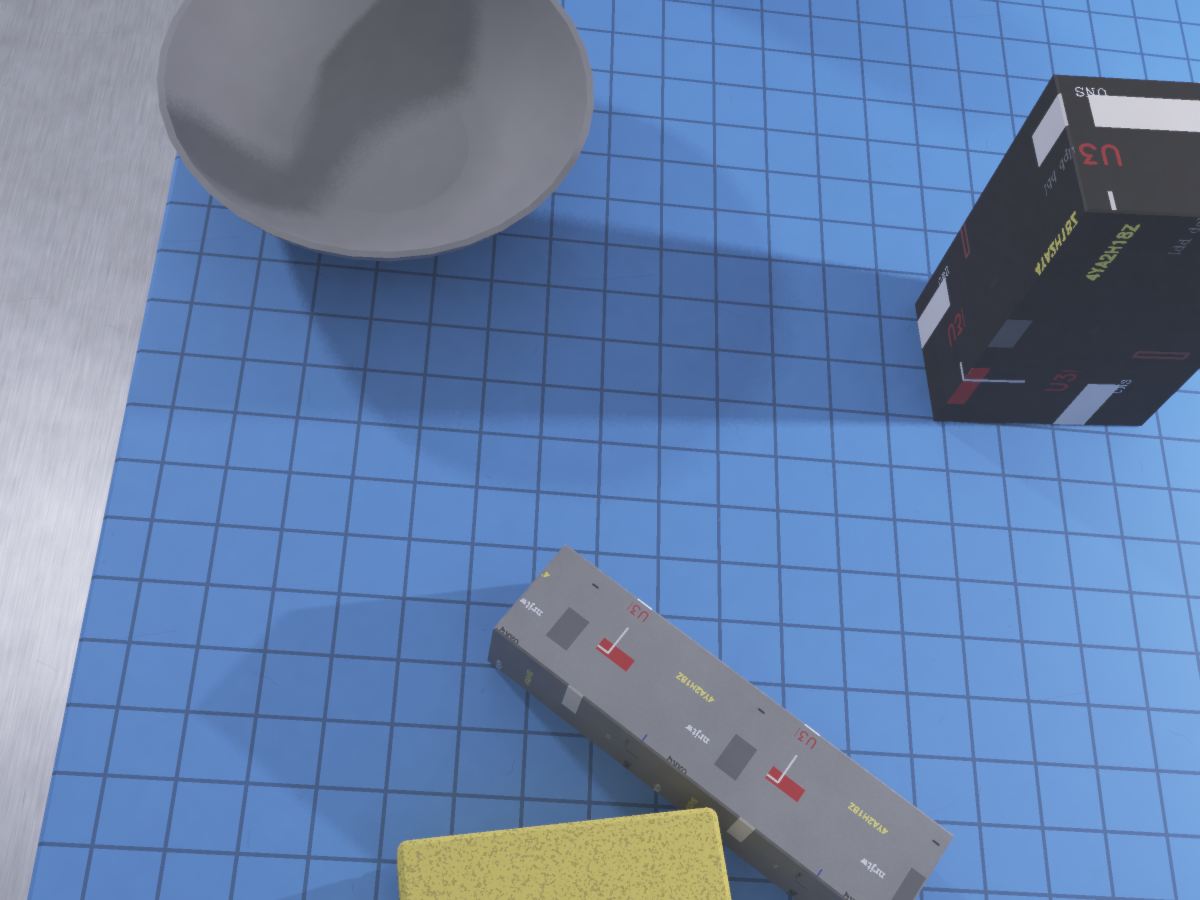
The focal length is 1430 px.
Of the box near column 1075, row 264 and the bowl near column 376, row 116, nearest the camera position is the box.
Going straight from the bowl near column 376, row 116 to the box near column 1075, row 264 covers 31.8 cm.
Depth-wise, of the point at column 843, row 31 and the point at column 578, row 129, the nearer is the point at column 578, row 129.
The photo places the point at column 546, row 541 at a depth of 57.5 cm.
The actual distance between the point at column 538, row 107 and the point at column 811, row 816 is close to 33.4 cm.
